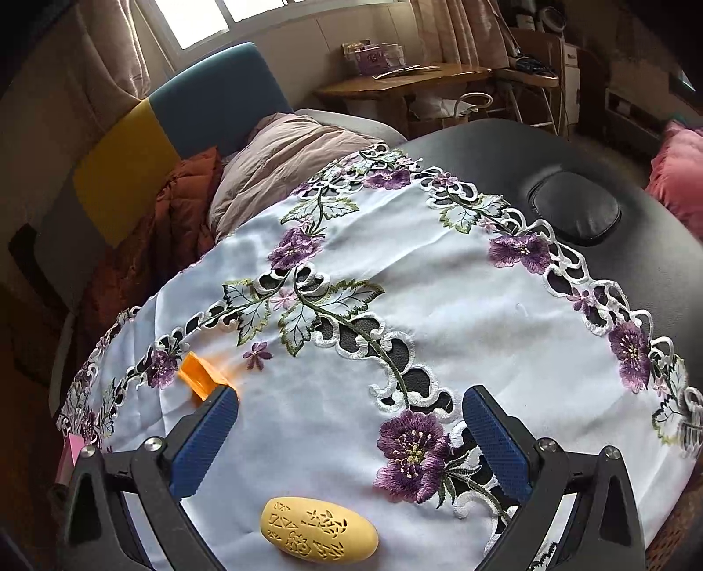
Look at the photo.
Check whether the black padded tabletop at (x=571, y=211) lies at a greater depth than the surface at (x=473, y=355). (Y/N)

Y.

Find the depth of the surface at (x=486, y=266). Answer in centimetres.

20.2 cm.

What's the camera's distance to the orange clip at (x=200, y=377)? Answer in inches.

7.9 in.

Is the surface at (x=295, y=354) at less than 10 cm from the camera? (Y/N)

N.

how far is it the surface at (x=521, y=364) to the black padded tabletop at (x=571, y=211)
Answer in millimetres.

203 mm.

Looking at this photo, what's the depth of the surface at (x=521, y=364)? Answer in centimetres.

15.2 cm.

